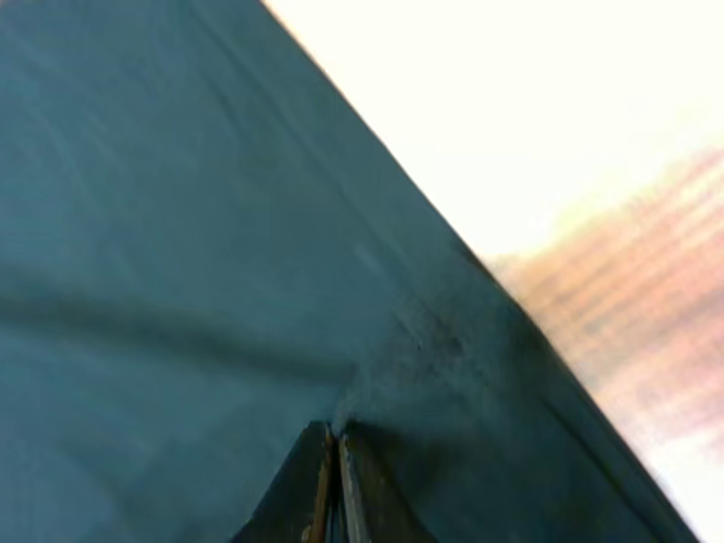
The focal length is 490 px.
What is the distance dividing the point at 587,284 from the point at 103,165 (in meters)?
0.16

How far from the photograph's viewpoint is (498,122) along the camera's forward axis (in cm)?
13.7

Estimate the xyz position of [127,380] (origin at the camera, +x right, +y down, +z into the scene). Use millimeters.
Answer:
(-83, 39, 168)

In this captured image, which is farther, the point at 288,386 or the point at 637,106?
the point at 288,386

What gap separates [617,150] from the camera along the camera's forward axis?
5.10 inches

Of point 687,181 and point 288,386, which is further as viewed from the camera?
point 288,386

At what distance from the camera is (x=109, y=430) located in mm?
170

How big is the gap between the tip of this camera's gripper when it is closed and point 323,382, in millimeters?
55

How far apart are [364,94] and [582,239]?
7.4 cm

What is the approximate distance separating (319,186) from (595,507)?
0.12 m

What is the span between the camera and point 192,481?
0.529ft

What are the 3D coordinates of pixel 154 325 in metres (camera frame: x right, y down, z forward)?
(-0.072, 0.019, 0.165)

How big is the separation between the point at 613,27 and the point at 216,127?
0.12 metres

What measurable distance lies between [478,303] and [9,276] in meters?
0.18

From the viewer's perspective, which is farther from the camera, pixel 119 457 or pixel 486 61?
pixel 119 457

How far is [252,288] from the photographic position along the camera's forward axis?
0.512 ft

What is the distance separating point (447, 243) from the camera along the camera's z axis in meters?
0.14

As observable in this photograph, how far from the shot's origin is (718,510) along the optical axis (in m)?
0.12

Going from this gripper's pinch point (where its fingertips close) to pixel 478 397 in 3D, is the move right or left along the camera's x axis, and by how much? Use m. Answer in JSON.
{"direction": "right", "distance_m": 0.038}

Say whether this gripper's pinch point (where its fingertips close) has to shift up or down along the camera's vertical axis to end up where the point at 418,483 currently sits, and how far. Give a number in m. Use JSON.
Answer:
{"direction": "down", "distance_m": 0.027}

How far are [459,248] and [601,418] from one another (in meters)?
0.06

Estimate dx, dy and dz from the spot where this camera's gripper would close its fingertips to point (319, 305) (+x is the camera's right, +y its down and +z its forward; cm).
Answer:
(-0.8, -2.4, 5.5)

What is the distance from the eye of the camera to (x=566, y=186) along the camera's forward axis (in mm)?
133

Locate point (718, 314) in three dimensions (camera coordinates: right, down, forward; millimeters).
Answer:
(88, 11, 125)

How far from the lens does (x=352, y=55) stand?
14.7cm
